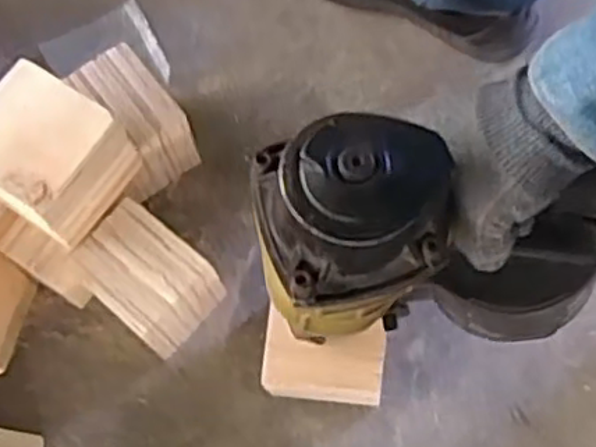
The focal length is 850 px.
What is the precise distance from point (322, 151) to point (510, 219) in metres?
0.113

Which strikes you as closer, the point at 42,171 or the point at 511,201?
the point at 511,201

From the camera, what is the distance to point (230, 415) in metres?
0.731

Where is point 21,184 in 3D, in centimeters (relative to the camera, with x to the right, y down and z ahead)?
(-19.8, -2.8, 62.4)

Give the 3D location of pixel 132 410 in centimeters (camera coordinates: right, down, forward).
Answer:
(-14.2, 16.1, 73.7)

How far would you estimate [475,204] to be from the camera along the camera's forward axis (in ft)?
1.457

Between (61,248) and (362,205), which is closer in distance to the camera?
(362,205)

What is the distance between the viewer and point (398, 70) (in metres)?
0.808

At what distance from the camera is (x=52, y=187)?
621 mm

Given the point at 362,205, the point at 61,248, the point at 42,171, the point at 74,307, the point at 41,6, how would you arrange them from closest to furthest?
the point at 362,205 → the point at 42,171 → the point at 61,248 → the point at 74,307 → the point at 41,6

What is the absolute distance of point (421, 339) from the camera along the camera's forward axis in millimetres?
744

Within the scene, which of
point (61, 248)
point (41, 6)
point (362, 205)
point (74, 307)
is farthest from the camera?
point (41, 6)

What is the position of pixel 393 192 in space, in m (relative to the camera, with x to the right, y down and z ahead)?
(0.046, -0.015, 0.410)

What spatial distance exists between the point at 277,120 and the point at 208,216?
4.46 inches

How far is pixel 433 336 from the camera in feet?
2.443

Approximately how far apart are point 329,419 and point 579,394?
21.6 centimetres

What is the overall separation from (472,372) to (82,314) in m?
0.349

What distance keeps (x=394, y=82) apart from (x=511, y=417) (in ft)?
1.064

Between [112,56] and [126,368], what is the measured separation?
0.884 feet

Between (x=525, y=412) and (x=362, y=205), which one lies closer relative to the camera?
(x=362, y=205)

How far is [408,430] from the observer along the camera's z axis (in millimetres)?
712

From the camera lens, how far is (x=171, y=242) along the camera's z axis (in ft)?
2.245

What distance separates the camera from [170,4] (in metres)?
0.866
